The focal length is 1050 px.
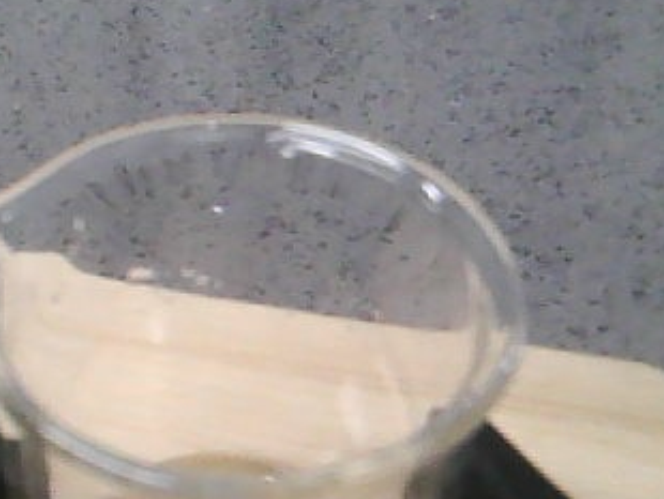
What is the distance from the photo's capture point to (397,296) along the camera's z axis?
11.8 centimetres

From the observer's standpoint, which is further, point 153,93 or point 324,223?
point 153,93

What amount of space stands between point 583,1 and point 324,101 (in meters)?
0.113

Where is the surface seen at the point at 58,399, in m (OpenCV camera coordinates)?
(-0.029, 0.016, 0.109)

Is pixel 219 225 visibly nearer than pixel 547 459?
Yes

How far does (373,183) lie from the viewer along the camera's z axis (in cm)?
11.4

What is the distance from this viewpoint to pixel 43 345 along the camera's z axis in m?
0.105

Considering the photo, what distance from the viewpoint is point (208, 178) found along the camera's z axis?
11.1 cm

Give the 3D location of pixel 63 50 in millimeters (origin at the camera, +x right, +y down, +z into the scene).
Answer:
(-81, -60, 309)

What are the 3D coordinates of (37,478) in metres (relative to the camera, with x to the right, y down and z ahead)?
(-0.025, 0.020, 0.089)

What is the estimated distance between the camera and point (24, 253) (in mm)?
102

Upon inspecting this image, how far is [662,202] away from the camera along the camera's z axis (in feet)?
0.840

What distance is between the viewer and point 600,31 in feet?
1.094

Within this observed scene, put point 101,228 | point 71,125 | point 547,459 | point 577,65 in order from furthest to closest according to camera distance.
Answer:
point 577,65 > point 71,125 > point 547,459 > point 101,228

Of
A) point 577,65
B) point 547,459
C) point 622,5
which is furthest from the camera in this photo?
point 622,5

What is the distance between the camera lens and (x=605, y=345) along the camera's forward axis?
0.212 m

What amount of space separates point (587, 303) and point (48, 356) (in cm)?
14.3

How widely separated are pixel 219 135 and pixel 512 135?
0.180 m

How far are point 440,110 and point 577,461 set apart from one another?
14.3cm

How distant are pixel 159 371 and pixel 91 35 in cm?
22.4

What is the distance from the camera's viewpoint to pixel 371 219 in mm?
115

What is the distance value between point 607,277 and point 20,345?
0.157m

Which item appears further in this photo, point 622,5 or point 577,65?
point 622,5
